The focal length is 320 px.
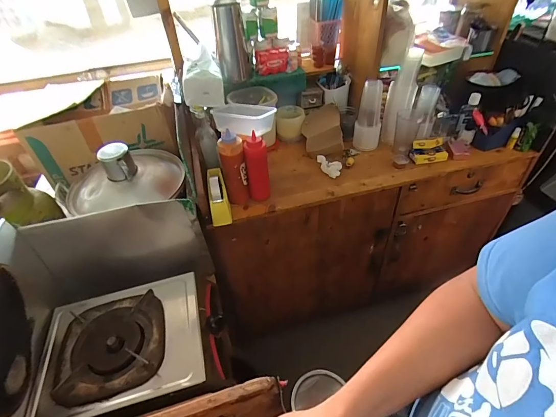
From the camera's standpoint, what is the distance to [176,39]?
3.666 ft

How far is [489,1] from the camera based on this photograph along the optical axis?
113.3 centimetres

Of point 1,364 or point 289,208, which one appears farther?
point 289,208

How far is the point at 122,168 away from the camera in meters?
0.83

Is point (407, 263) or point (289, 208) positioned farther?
point (407, 263)

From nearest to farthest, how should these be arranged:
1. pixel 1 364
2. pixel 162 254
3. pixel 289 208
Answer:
pixel 1 364, pixel 162 254, pixel 289 208

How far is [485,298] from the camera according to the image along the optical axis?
1.152ft

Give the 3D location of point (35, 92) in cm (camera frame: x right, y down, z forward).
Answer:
(-170.7, -81.3, 223.7)

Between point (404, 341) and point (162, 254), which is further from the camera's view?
point (162, 254)

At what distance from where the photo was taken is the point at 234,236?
1.00 meters

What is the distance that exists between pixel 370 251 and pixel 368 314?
37.4 cm

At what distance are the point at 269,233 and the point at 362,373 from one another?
680mm

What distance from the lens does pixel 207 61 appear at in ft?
2.77

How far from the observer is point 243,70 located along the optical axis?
3.844 ft

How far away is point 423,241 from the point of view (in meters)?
1.30

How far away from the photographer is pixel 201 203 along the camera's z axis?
0.89 metres

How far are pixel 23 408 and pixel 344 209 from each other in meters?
0.90

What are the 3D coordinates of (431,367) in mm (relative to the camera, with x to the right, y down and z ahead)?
(174, 181, 362)

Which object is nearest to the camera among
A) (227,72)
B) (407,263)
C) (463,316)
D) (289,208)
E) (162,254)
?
(463,316)

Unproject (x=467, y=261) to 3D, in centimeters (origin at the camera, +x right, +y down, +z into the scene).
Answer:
(85.7, 24.1, 143.8)

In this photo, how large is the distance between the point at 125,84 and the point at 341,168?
896mm

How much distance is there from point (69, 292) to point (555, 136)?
1.64 metres

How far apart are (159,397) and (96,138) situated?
757 millimetres
